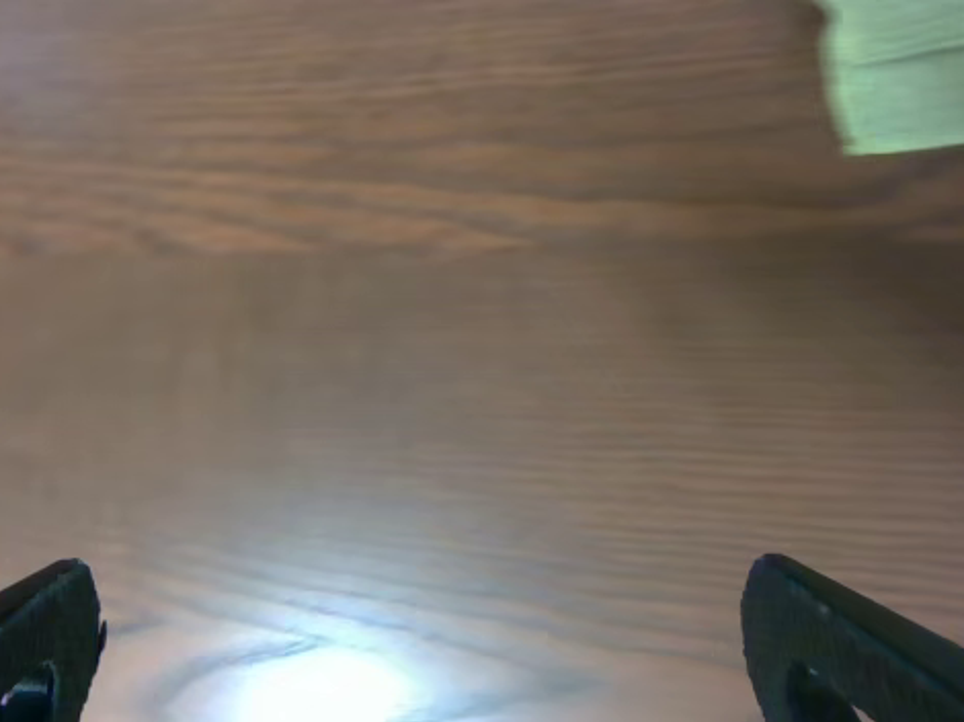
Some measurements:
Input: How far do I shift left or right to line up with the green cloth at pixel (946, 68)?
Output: right: 207 mm
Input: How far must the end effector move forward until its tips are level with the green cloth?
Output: 211 mm
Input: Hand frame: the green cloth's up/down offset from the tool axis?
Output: up: 70 mm
